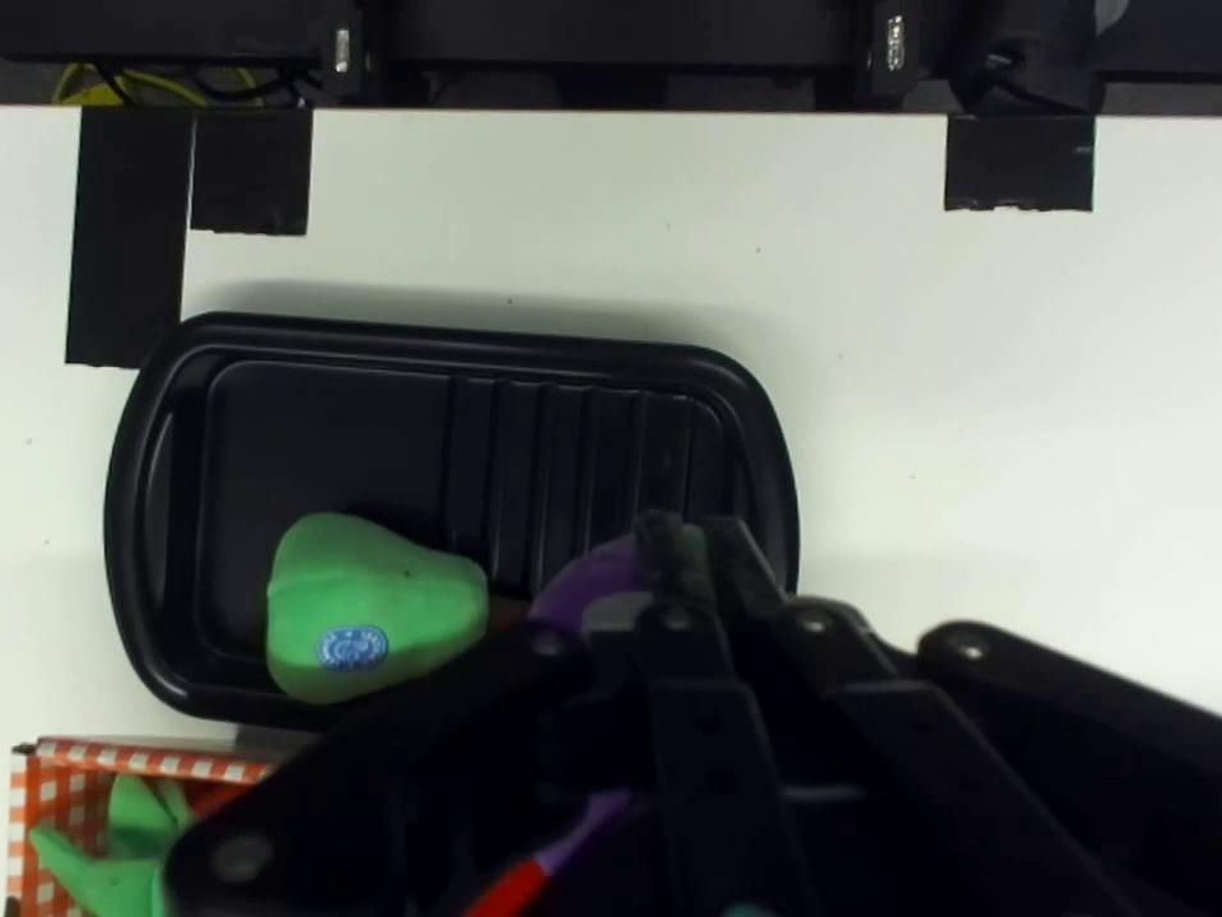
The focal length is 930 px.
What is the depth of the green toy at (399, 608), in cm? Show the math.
True span ≈ 7.8 cm
Endpoints: (266, 608), (490, 608)
Span in pixels = 490 − 266 = 224 px
Distance = focal length × true span ÷ span in pixels = 930 × 7.8 ÷ 224 = 32.4 cm
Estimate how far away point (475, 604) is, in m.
0.333
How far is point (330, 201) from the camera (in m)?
0.373
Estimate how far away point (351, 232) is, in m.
0.372
